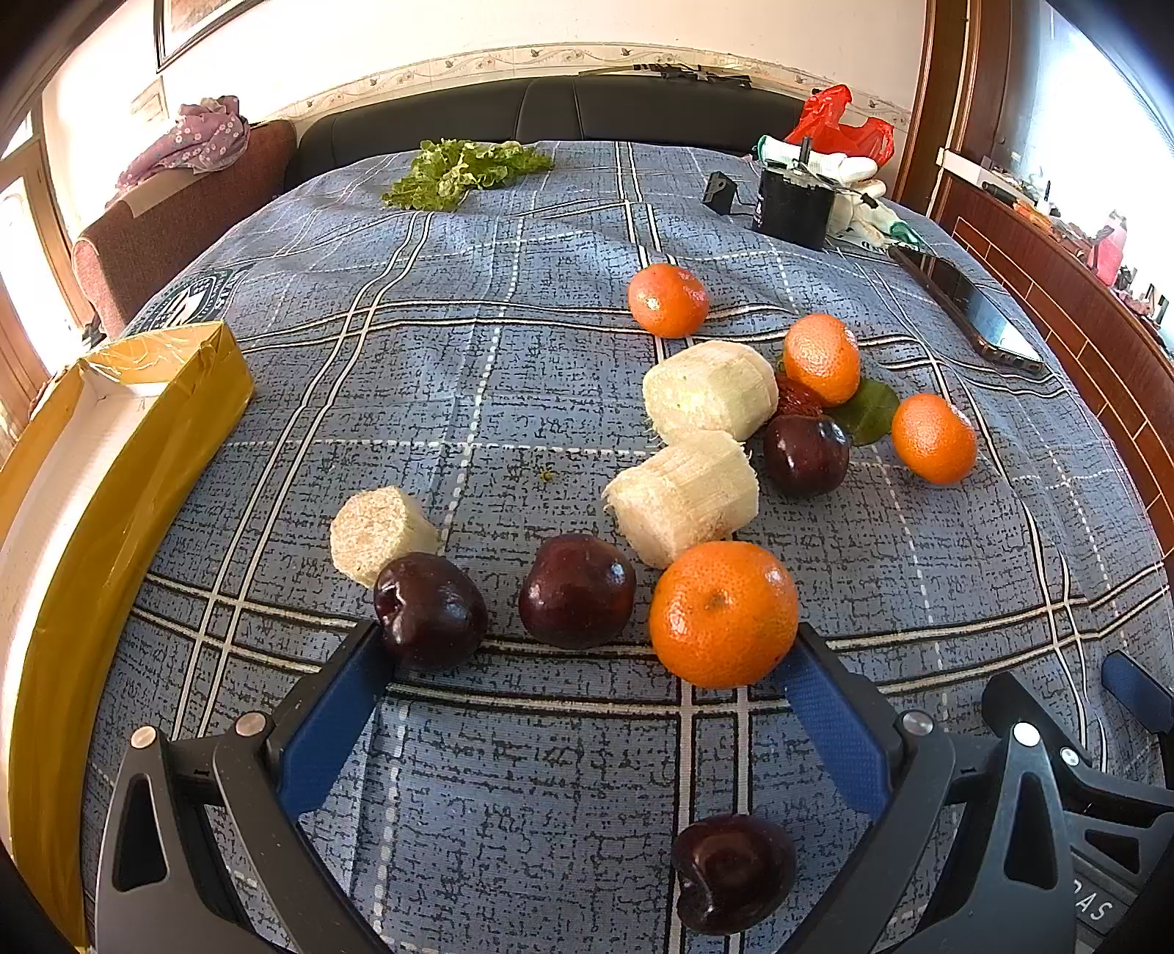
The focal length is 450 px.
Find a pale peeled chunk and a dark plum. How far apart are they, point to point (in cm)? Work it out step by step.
Pale peeled chunk: pixel (695, 492), depth ≈ 10.9 cm
Dark plum: pixel (430, 607), depth ≈ 9.7 cm
Difference in the image plane ≈ 6.8 cm
Depth difference = 10.9 − 9.7 = 1.2 cm
Total distance = √(difference in the image plane² + depth difference²) = √(6.8² + 1.2²) = 6.9 cm
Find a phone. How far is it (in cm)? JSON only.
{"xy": [931, 269], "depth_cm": 24.9}
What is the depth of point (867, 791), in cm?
5.4
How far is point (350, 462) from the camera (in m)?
0.15
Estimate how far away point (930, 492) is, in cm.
14.1
